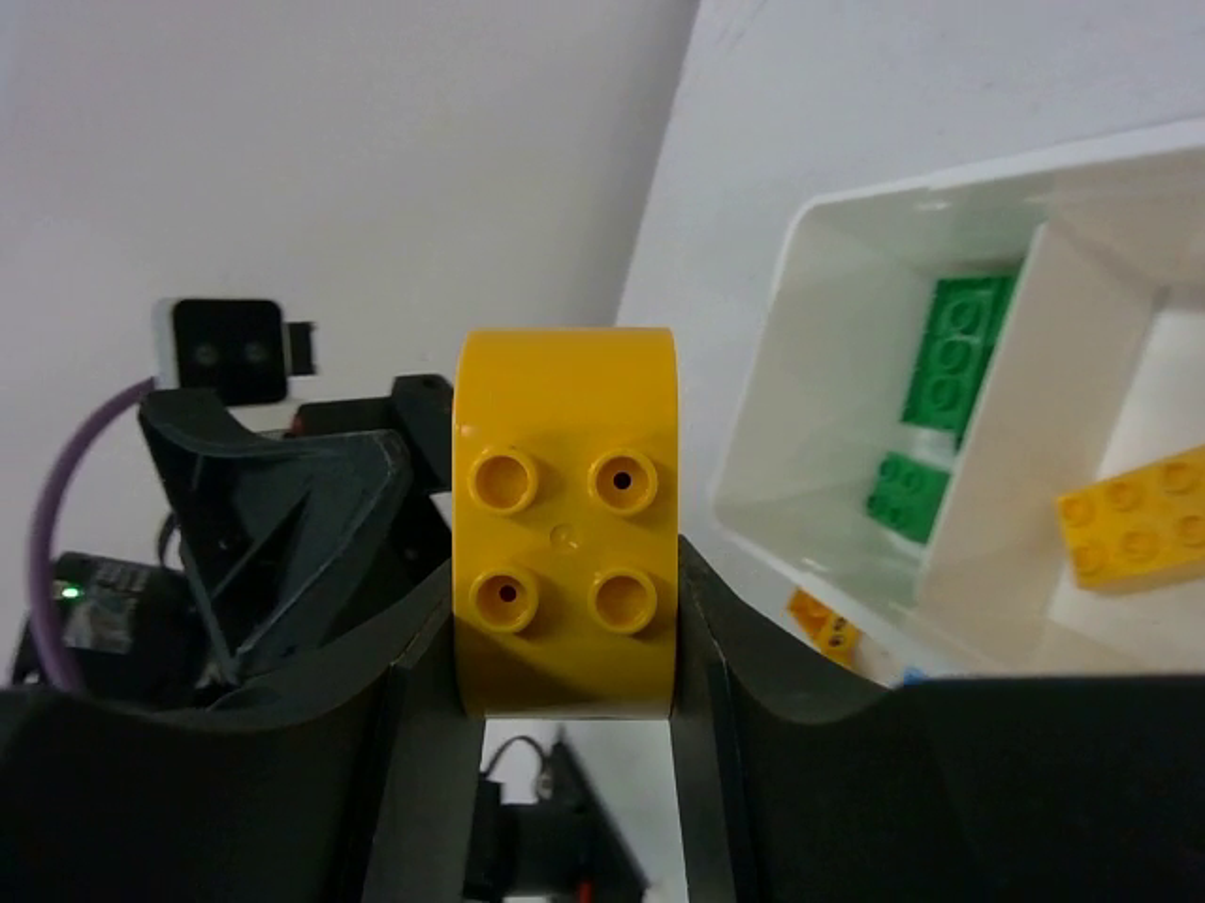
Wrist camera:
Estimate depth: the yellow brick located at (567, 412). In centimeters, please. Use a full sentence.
By my estimate, the yellow brick located at (567, 412) is 10.1 cm from the camera.

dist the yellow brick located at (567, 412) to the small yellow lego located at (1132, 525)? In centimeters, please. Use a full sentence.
As the crow flies, the yellow brick located at (567, 412) to the small yellow lego located at (1132, 525) is 20.5 cm.

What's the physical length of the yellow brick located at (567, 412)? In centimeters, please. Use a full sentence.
From one end to the other, the yellow brick located at (567, 412) is roughly 5.4 cm.

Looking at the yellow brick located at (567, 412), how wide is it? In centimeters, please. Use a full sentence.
The real-world width of the yellow brick located at (567, 412) is close to 2.9 cm.

